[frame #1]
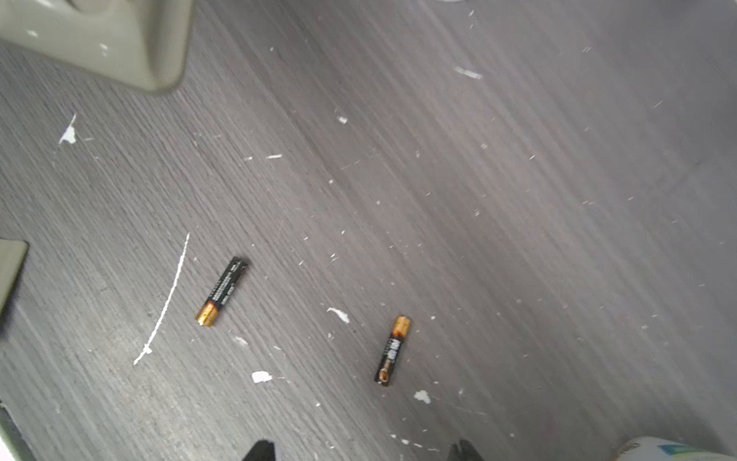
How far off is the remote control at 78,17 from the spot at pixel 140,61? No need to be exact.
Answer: They're about 15 millimeters apart.
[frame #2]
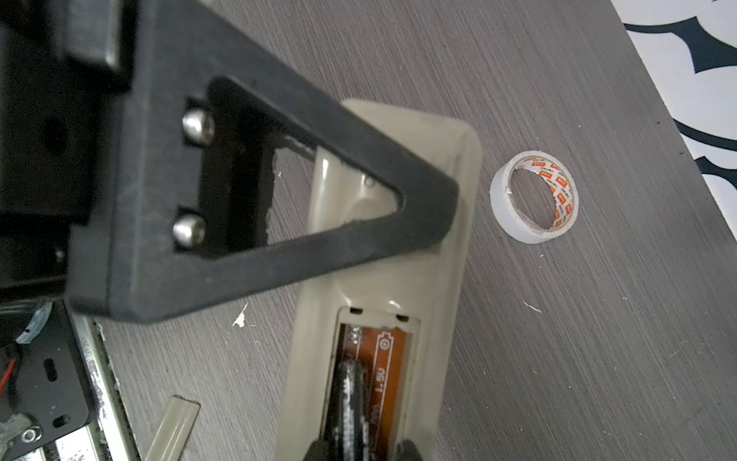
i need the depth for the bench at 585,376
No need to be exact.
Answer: I'd estimate 354 millimeters.
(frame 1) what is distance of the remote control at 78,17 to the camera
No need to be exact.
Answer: Somewhere near 94 millimeters.
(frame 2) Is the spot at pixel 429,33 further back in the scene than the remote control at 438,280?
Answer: yes
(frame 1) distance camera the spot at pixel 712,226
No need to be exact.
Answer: 308 millimeters, roughly.
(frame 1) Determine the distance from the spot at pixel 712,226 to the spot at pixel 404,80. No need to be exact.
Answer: Just about 298 millimeters.
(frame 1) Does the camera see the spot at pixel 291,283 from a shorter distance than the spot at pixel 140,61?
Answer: no
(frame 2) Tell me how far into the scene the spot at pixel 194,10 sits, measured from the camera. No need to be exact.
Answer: It's 74 millimeters away.
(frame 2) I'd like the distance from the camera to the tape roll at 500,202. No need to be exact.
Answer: I'd say 369 millimeters.
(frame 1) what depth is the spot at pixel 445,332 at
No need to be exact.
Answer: The spot at pixel 445,332 sits about 236 millimeters away.
